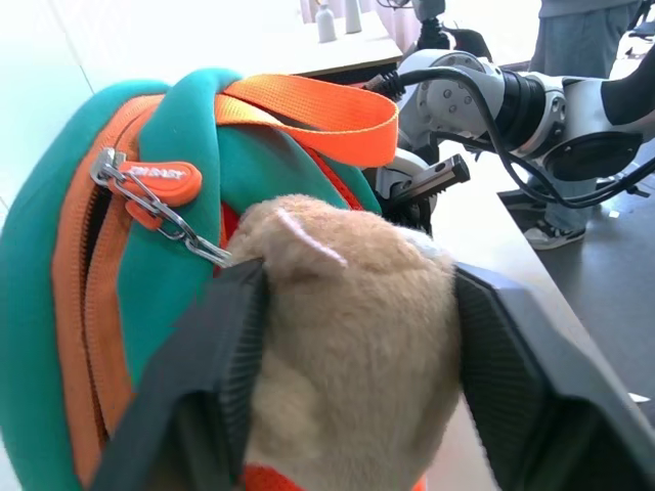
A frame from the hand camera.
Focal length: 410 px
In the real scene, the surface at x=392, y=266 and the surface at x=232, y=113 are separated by 3.5 in, point to point.
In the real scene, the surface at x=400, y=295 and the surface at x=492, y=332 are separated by 0.8 in, point to point.
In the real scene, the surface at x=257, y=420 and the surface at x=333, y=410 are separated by 0.6 in, point to point.
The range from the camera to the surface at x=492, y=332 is 2.9 in.
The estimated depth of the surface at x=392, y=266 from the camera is 3.4 in.
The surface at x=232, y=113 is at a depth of 5.6 in.
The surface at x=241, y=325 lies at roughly 2.7 in from the camera.
